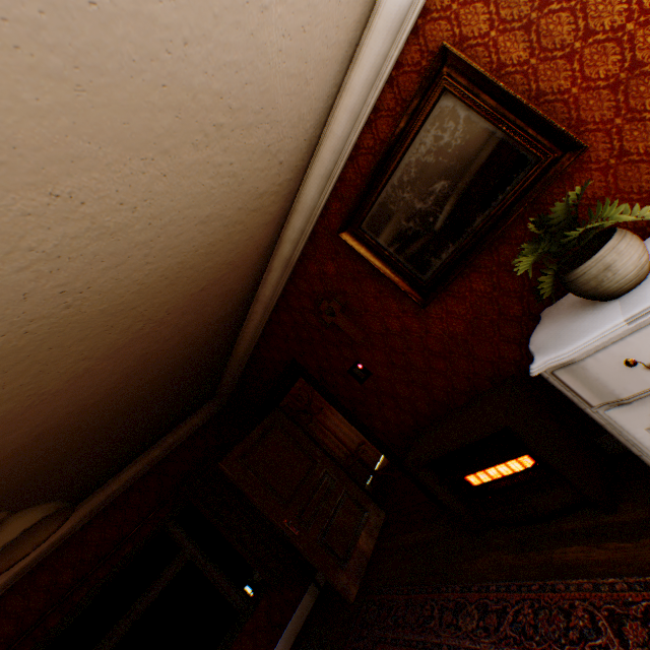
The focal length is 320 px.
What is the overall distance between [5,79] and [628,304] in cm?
238

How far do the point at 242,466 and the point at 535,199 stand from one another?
4129 mm

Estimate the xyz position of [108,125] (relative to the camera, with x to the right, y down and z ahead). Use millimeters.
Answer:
(-827, -761, 1239)

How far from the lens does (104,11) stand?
3.28 feet

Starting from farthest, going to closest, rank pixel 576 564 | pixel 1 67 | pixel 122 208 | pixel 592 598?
pixel 576 564
pixel 592 598
pixel 122 208
pixel 1 67

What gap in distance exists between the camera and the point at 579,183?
185 centimetres

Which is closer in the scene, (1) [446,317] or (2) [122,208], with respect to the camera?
(2) [122,208]

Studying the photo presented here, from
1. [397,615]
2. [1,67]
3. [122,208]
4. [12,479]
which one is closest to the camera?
[1,67]

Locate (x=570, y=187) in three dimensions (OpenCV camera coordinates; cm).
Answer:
(142, -79, 188)

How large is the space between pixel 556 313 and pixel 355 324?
167 centimetres

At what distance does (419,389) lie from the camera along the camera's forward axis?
3182mm

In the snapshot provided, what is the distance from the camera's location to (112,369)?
2479mm

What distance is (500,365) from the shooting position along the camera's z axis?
8.57ft

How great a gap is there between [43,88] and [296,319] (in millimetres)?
2809

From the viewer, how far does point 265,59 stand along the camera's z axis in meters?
1.58

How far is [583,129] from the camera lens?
174cm

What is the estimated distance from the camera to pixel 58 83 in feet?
3.41

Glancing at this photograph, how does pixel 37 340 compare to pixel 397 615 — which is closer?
pixel 37 340

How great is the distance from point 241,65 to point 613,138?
1914mm

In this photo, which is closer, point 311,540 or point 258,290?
point 258,290

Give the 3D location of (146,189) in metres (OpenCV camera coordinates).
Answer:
(-0.86, -0.66, 1.58)

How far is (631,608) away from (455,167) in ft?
8.60

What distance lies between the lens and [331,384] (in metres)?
3.88
